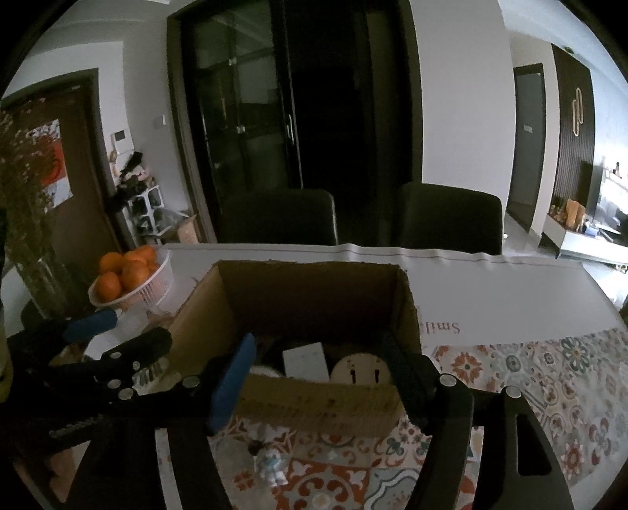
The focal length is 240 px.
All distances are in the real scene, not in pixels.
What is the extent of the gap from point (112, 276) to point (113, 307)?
0.067 metres

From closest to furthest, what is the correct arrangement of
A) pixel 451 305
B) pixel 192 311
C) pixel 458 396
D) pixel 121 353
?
pixel 458 396, pixel 121 353, pixel 192 311, pixel 451 305

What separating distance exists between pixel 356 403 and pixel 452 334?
0.857 ft

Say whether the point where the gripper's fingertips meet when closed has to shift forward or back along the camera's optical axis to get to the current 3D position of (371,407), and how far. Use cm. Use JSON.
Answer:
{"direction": "forward", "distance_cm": 3.7}

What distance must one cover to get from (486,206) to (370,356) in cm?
66.4

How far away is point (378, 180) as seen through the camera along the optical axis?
4.692ft

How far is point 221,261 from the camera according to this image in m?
0.294

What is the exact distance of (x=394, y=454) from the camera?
0.209 metres

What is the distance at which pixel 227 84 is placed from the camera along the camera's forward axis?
1145mm

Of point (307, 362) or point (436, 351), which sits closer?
point (307, 362)

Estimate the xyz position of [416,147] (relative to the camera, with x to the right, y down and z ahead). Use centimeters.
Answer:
(52.2, -65.0, 109.1)

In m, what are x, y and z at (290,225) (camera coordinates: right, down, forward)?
(-0.078, -0.125, 0.673)

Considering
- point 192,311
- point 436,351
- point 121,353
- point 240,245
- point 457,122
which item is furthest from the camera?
point 457,122

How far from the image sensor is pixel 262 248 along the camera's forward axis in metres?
0.633

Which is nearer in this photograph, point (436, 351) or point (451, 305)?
point (436, 351)

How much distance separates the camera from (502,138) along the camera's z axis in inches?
35.91

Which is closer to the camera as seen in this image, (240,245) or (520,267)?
(520,267)

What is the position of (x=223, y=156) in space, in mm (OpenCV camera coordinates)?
(-654, -790, 1456)

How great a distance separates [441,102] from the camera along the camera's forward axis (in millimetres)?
911

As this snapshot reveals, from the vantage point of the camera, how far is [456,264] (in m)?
0.497

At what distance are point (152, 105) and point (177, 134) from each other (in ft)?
1.264

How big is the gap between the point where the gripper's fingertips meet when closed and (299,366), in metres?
0.152

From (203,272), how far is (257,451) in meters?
0.454

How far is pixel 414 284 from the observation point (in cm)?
45.8

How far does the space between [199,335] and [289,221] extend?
47.5 centimetres

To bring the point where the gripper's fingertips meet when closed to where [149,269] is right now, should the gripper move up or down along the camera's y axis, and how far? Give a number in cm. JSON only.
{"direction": "up", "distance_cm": 3.8}

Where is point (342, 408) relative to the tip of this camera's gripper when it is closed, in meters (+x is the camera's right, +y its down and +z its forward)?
(0.019, 0.075, 0.044)
